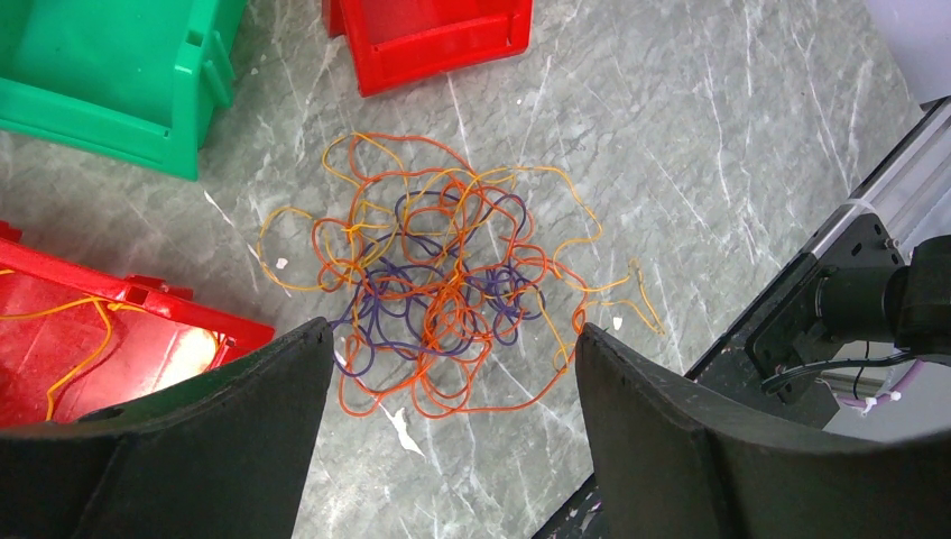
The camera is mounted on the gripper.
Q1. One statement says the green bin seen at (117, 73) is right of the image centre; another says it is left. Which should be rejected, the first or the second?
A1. the first

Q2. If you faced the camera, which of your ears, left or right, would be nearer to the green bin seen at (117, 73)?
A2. right

